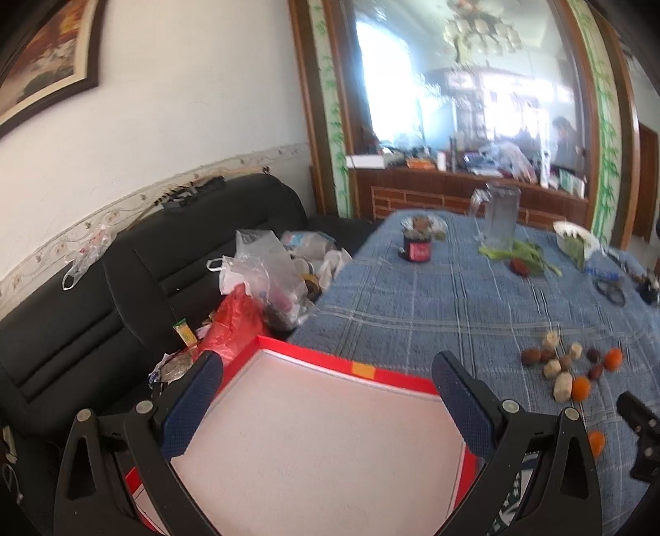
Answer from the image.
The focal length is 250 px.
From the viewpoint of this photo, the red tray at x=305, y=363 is 285 mm away.
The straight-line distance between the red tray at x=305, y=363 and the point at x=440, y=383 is 209 mm.
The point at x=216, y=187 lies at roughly 1067 mm from the camera.
